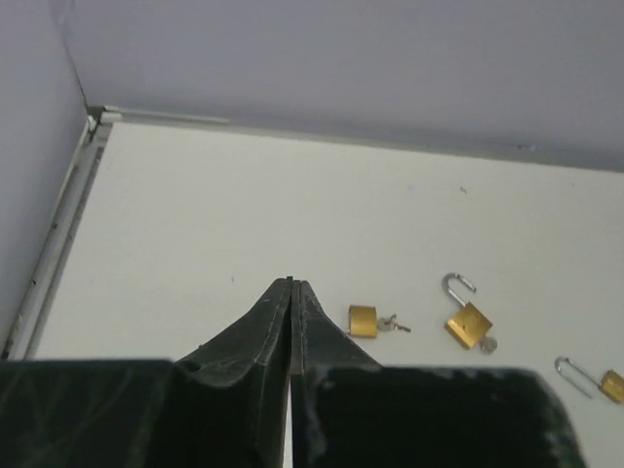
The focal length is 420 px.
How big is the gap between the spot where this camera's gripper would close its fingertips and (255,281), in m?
0.368

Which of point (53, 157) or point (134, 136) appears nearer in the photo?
point (53, 157)

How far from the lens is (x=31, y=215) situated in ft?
1.635

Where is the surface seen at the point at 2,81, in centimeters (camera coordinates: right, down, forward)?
(-31.7, -15.6, 42.7)

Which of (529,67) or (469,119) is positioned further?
(469,119)

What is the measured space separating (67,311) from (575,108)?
0.747 m

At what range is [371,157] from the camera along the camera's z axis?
2.136 ft

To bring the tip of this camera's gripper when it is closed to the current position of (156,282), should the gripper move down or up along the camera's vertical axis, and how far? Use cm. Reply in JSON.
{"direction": "down", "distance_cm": 3.8}

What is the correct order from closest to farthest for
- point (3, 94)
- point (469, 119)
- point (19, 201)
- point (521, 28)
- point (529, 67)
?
point (3, 94)
point (19, 201)
point (521, 28)
point (529, 67)
point (469, 119)

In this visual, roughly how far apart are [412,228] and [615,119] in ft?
1.260

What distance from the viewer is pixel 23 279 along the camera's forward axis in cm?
47.9

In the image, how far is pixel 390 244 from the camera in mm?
570

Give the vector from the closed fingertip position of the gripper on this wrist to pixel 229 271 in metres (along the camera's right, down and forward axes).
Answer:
(-0.094, 0.028, 0.363)

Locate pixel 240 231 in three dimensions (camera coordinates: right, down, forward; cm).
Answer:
(-9.2, -0.3, 54.5)

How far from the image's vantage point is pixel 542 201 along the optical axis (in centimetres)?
65.6

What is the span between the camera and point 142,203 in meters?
0.546

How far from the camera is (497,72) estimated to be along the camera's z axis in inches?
23.13

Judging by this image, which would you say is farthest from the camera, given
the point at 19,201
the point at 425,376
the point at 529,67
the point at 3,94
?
the point at 529,67

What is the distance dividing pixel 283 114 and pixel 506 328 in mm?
433

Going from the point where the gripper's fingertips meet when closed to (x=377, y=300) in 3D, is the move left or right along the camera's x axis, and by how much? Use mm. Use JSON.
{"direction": "right", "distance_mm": 87}

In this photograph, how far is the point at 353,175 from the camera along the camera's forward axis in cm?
62.6

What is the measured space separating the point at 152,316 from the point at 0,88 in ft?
0.924

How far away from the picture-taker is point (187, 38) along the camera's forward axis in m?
0.542

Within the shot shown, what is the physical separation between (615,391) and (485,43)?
0.456m

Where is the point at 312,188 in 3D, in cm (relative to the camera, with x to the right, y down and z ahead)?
(0.1, -6.4, 60.2)

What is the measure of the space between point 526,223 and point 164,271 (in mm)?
513
